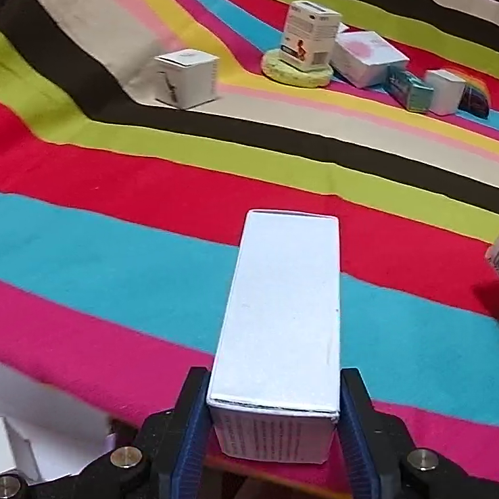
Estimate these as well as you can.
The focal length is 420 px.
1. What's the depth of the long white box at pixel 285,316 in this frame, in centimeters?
12.2 cm.
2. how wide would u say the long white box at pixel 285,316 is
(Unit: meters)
0.034 m.
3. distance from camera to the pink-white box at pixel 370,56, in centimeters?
41.6 cm.
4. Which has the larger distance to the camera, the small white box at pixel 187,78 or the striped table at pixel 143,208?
The small white box.
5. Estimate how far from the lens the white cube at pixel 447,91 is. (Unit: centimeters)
39.0 cm.
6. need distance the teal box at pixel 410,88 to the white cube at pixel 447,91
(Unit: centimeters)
4.9 cm.
